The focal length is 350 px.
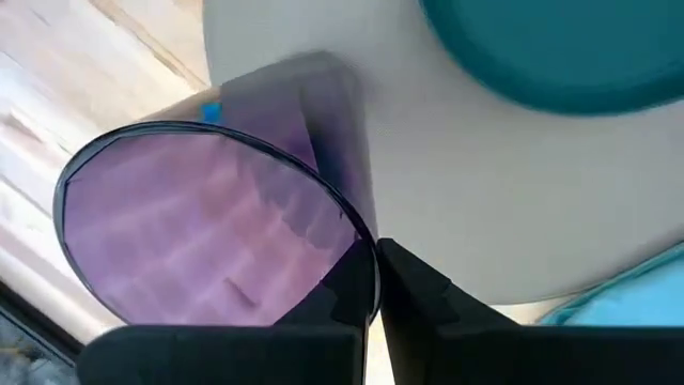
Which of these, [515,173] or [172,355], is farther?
[515,173]

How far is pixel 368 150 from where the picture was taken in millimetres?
253

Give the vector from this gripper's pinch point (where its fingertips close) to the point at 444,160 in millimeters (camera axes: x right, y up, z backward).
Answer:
(59, 44, -133)

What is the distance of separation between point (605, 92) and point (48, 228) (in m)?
0.504

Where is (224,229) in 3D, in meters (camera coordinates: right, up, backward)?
(-0.048, -0.014, -0.140)

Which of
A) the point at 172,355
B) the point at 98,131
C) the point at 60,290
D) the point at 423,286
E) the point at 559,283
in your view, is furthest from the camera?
the point at 60,290

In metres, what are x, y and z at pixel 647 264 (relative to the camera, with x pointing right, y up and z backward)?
(0.203, -0.046, -0.230)

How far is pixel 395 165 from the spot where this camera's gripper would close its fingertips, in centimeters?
15.1

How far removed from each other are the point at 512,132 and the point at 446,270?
0.373 feet

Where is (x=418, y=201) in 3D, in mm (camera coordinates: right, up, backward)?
(55, -4, -257)

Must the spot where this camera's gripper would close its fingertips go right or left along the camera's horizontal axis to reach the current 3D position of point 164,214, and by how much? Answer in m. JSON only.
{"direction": "left", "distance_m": 0.078}

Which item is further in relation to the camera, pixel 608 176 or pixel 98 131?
pixel 98 131

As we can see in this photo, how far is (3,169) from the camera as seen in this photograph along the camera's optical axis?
0.351m

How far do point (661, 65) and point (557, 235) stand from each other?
11.5 centimetres

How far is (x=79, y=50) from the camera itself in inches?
11.15

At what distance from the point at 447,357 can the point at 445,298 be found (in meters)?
0.014

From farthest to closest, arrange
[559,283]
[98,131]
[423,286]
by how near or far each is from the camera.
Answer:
[98,131] → [559,283] → [423,286]

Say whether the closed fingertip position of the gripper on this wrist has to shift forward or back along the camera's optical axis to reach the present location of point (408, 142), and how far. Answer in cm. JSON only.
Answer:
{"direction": "forward", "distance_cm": 13.5}

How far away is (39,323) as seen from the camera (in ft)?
1.356

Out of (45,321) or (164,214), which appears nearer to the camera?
(164,214)

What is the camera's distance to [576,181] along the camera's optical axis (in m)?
0.227

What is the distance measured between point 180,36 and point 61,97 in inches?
5.49

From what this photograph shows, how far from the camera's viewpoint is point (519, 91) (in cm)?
21.3

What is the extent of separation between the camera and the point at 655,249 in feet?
0.751

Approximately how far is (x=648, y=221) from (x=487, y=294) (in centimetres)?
11.5

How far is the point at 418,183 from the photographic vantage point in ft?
0.829

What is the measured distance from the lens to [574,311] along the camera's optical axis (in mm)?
252
